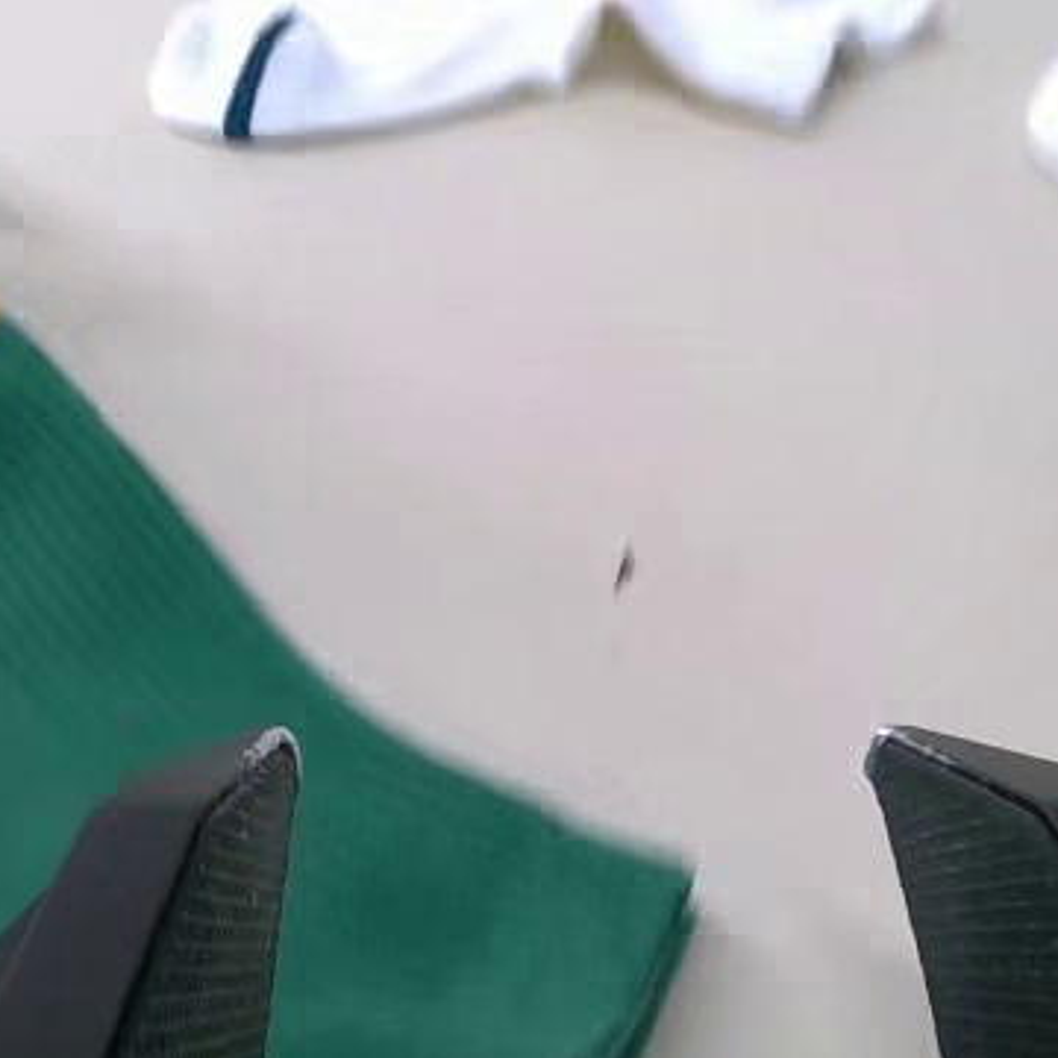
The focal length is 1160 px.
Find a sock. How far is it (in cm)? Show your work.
Location: (424, 36)
Opposite edges: (161, 50), (922, 25)
Size in pixels = √((922 - 161)² + (50 - 25)²) = 761 px
True size ≈ 22.3 cm
Distance from the camera = focal length × true size / size in pixels = 1160 × 22.3 / 761 = 34.0 cm
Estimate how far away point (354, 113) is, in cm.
31.7
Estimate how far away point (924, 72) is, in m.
0.311
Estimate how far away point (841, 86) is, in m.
0.309
